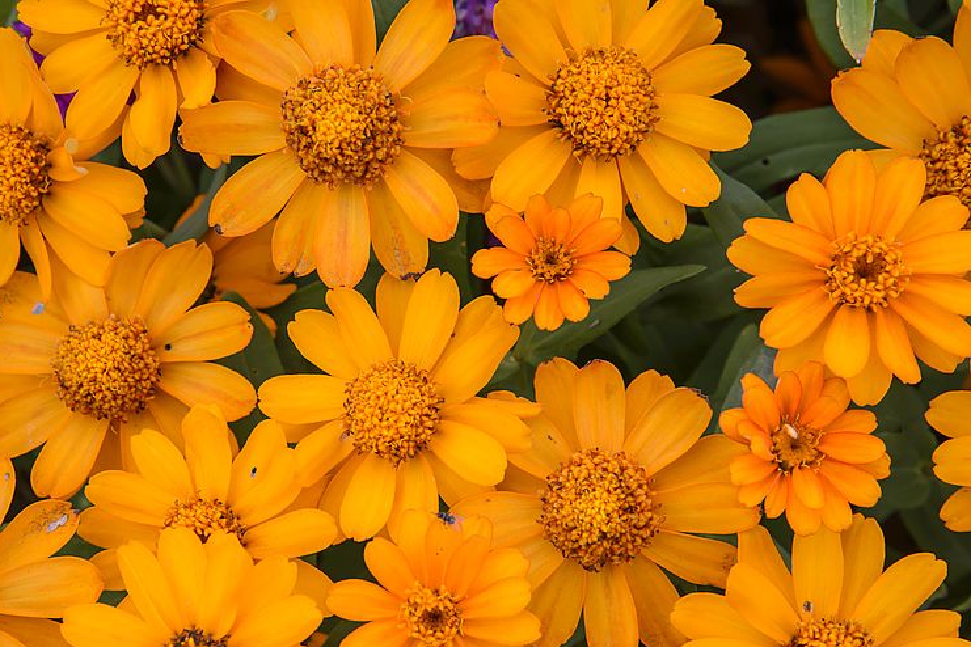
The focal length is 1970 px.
Prompt: The orange flower at <805, 449> width (millimetres)?
Response: 22 millimeters

Prompt: Give your best guess for how wide the yellow disc floret at <342, 126> is. Answer in millimetres.
Response: 15 millimeters

Prompt: Guess how far the yellow flower at <616, 506> is from the lens. Answer in millimetres.
Response: 255 millimeters

